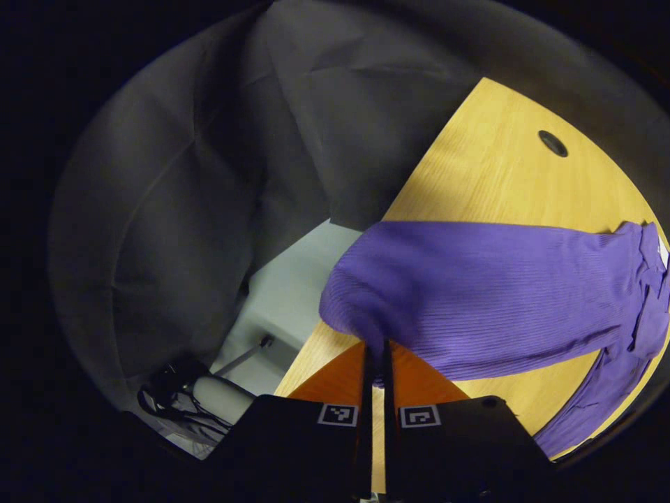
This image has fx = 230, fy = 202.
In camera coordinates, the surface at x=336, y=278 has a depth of 14.5 cm.
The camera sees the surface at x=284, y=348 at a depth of 77.4 cm.
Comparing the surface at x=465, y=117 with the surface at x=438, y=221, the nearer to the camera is the surface at x=438, y=221.
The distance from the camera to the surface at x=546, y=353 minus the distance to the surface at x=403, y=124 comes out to -31.7 cm.
